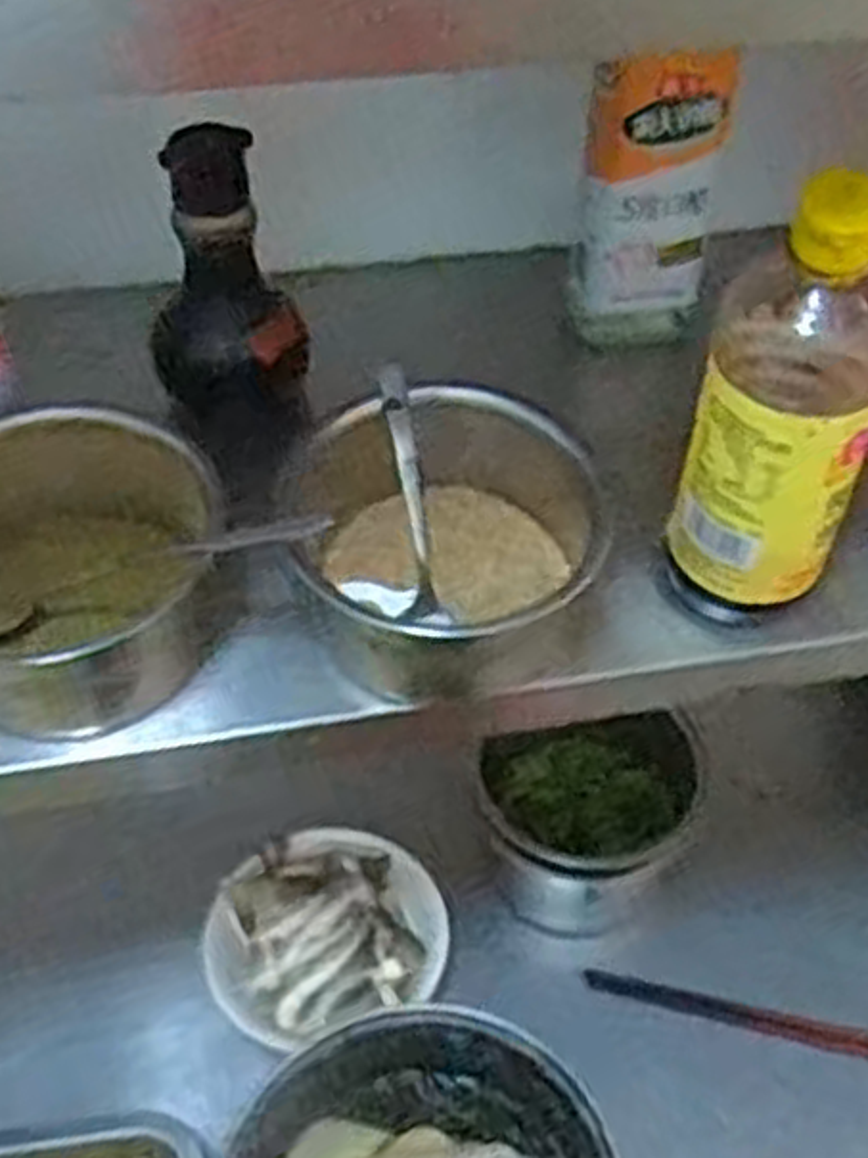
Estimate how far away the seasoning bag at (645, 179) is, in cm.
66.7
